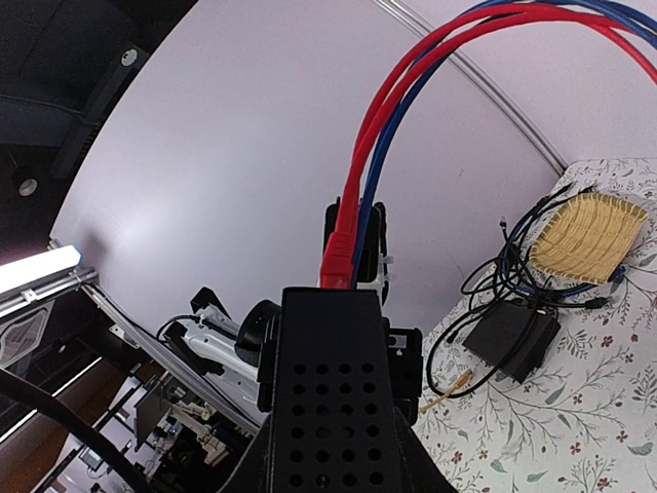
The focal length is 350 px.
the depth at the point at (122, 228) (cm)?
78.1 cm
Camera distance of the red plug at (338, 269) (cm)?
11.9 cm
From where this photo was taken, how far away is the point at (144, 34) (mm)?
2458 mm
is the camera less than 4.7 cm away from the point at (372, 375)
no
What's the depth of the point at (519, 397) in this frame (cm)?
38.7 cm
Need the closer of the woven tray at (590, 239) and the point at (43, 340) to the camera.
the woven tray at (590, 239)
